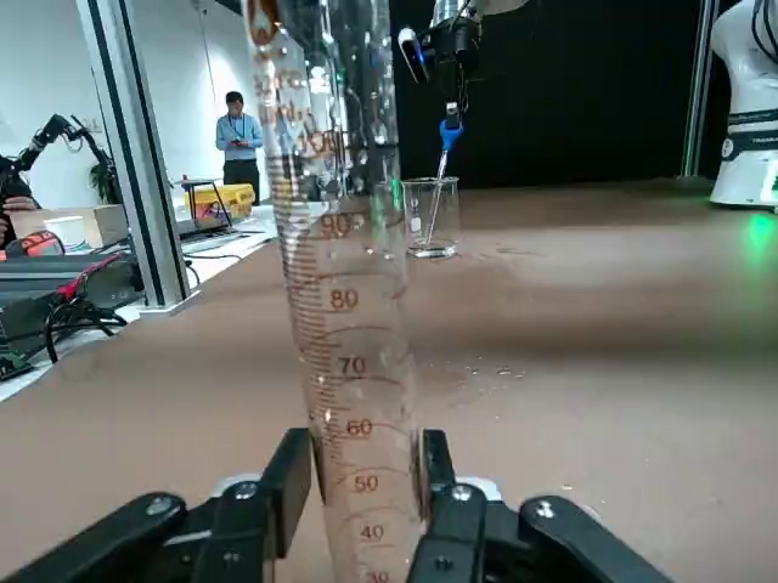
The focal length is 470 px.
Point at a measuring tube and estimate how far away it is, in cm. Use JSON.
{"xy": [320, 54], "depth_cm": 9.0}
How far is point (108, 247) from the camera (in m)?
1.09
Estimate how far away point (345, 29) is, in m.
0.09
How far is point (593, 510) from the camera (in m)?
0.23
